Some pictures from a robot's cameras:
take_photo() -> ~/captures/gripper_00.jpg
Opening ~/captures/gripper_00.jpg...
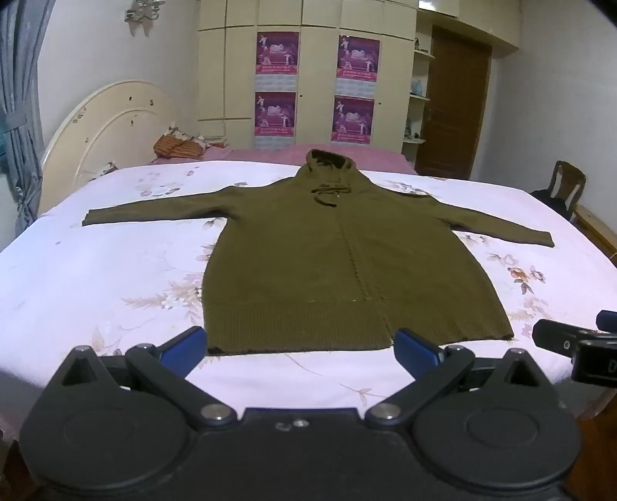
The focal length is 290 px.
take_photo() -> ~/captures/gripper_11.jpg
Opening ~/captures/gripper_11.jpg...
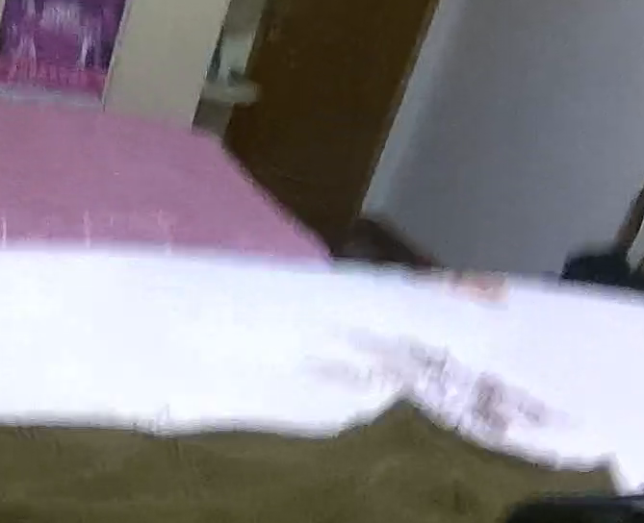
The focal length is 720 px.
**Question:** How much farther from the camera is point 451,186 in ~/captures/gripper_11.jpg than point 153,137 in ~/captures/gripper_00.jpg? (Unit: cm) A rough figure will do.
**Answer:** 147

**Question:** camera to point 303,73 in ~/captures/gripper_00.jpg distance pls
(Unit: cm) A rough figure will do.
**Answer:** 214

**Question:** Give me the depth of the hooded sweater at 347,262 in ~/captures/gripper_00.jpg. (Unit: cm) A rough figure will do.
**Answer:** 43

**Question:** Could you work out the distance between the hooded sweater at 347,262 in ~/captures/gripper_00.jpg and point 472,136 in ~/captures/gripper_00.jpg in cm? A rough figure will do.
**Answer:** 333

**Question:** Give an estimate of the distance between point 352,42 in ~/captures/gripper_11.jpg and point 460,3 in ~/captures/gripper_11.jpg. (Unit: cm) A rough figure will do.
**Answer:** 55

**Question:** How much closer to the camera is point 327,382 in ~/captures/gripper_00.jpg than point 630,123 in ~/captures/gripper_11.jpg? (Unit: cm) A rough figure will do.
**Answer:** 214

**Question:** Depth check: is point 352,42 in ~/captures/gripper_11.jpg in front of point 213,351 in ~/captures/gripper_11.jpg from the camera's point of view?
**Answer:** Nope.

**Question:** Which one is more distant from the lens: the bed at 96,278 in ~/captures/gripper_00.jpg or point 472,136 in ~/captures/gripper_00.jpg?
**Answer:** point 472,136 in ~/captures/gripper_00.jpg

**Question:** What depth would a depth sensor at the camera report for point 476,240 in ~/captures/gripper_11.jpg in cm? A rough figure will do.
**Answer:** 294

